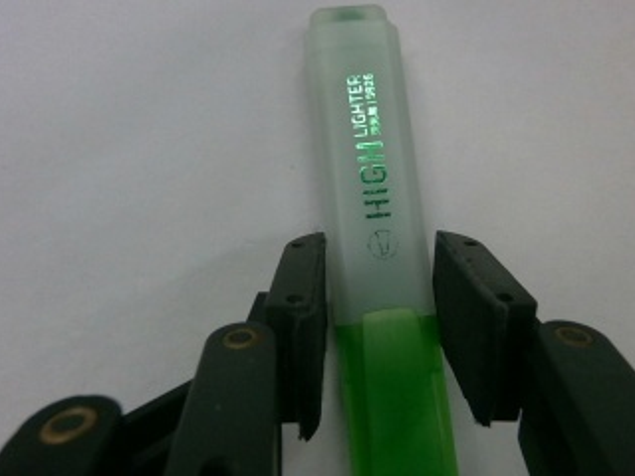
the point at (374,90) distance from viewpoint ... 4.2 in
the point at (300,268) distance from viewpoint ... 3.2 in
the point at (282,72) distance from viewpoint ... 4.8 in
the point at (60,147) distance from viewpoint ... 4.7 in
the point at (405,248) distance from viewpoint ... 3.9 in
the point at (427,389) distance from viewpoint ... 3.2 in
